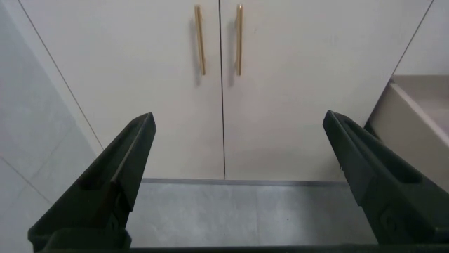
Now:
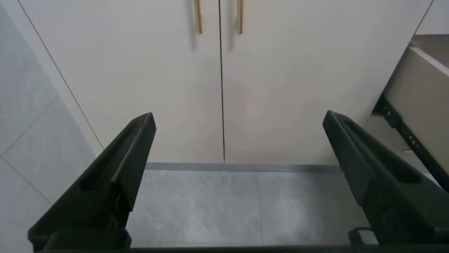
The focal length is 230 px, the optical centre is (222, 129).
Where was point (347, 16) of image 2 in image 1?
[334, 59]
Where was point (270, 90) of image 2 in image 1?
[266, 118]
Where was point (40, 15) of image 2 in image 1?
[63, 58]
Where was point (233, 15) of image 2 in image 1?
[232, 58]
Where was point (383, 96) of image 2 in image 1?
[369, 123]
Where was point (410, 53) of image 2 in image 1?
[390, 90]
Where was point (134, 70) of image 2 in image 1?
[144, 102]
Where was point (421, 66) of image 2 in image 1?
[400, 102]
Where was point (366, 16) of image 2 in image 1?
[351, 59]
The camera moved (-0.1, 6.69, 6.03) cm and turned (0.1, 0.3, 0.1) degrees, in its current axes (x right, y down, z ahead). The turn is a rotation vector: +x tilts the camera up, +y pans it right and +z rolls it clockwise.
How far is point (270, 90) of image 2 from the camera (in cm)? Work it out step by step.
Same point in image 1: (266, 118)
Lens distortion: small
Without the rotation = (266, 118) rotated by (-0.1, -0.3, -0.1) degrees = (265, 118)
Disparity in y = 118 - 90 = 28 px
Pixels from centre = 118 - 129 = -11 px
Depth = (focal length * move down - pixels from centre * move ahead) / disparity = (230 * 6.69 - (-11) * 6.03) / 28 = (1538.7 - (-66.33)) / 28 = 1605.03 / 28 = 57.3 cm
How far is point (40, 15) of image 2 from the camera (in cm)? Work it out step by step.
Same point in image 1: (63, 58)
Lens distortion: small
Without the rotation = (63, 58) rotated by (-0.1, -0.3, -0.1) degrees = (61, 58)
Disparity in y = 58 - 15 = 43 px
Pixels from centre = 58 - 129 = -71 px
Depth = (focal length * move down - pixels from centre * move ahead) / disparity = (230 * 6.69 - (-71) * 6.03) / 43 = (1538.7 - (-428.13)) / 43 = 1966.83 / 43 = 45.7 cm
